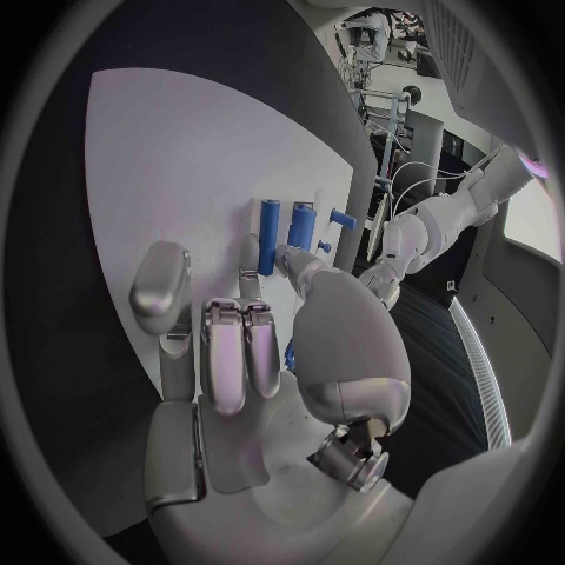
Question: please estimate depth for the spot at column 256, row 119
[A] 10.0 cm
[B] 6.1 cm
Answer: [A]

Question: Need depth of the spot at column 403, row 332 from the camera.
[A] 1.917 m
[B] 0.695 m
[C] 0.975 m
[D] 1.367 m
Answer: [D]

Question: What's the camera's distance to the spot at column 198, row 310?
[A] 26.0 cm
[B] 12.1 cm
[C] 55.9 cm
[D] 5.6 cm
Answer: [B]

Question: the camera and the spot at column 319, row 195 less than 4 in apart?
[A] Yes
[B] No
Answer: [B]

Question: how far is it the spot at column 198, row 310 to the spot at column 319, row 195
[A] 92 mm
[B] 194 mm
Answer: [B]

